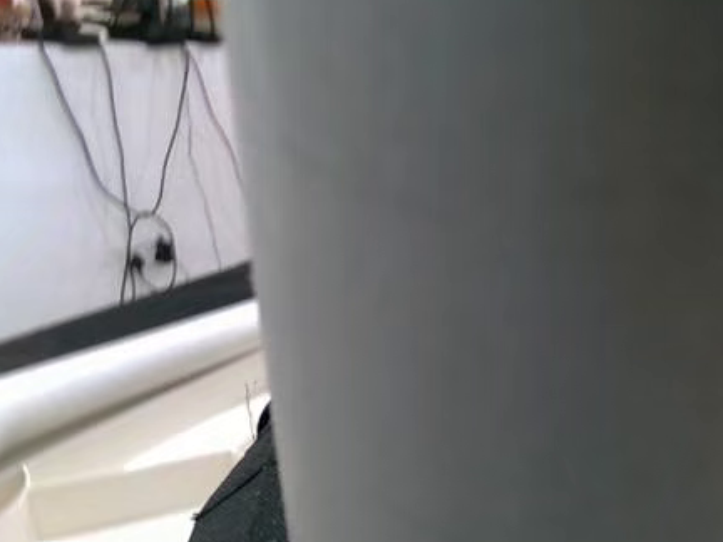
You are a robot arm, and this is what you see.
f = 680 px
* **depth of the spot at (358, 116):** 0.046 m
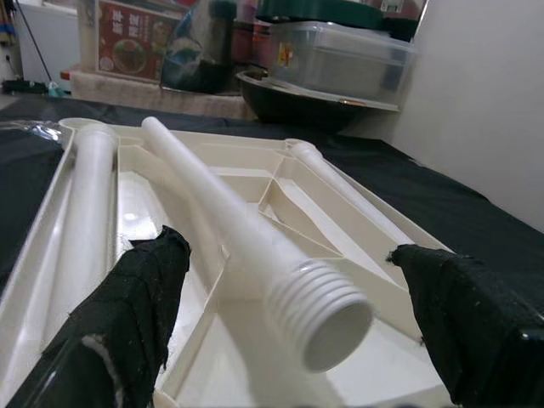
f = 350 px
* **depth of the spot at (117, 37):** 0.982 m
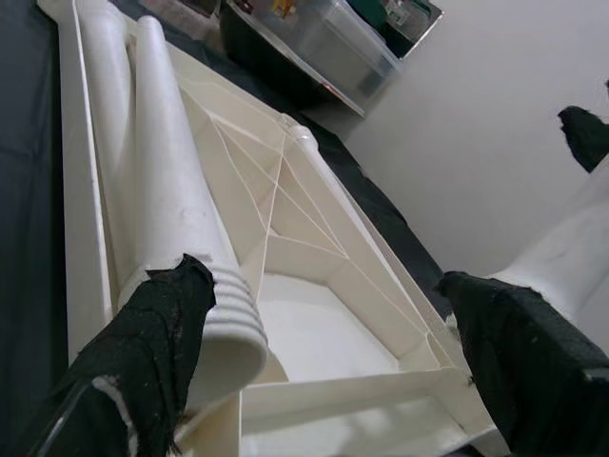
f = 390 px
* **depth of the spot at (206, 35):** 1.013 m
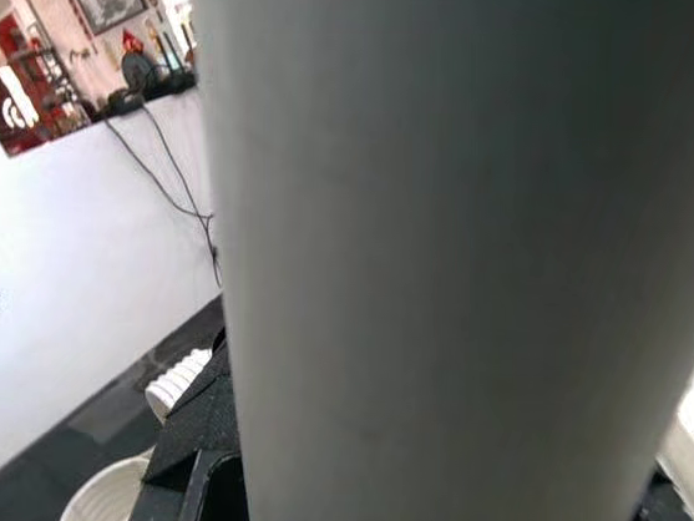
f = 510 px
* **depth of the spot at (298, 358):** 0.053 m
